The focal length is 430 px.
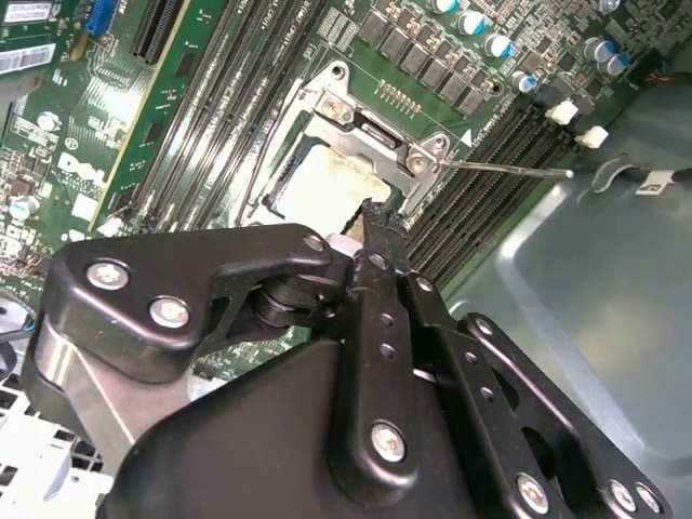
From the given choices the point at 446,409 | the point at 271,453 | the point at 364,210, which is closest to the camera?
the point at 271,453

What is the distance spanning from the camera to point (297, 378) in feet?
0.247

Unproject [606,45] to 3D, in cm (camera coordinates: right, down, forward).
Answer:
(10.6, -8.6, 17.2)

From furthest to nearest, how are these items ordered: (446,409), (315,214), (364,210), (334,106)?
1. (315,214)
2. (334,106)
3. (364,210)
4. (446,409)

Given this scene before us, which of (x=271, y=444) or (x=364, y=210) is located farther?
(x=364, y=210)

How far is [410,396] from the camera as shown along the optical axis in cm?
7.4

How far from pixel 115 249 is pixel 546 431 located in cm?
9.7

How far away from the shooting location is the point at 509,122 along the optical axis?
19.2cm

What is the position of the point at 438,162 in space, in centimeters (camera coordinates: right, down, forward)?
(4.3, -4.4, 19.7)

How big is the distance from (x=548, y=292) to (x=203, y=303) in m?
0.165

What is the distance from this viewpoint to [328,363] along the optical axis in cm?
8.2

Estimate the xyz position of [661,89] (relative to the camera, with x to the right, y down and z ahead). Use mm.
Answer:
(136, -72, 182)

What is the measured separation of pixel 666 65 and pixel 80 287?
0.228m

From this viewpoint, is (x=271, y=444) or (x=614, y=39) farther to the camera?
(x=614, y=39)

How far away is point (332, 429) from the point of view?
0.067 m

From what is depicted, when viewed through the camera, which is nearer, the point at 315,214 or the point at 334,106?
the point at 334,106

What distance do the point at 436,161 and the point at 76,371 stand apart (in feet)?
0.548

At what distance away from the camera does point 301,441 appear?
0.064 m

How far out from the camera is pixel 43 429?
247 mm

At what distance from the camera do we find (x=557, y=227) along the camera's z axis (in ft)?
0.675

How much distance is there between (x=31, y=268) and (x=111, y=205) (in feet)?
0.267

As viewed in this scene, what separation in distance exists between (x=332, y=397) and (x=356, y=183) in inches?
5.35

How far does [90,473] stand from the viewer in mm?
197
